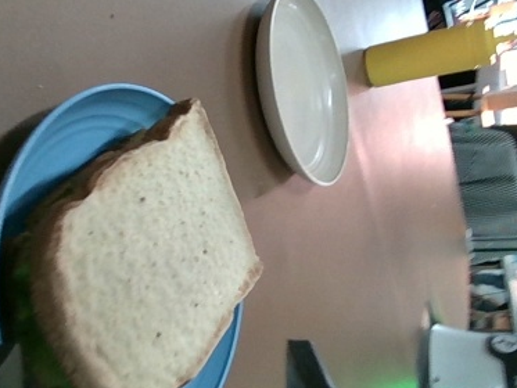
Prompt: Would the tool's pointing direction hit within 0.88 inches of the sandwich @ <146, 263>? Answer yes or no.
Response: yes

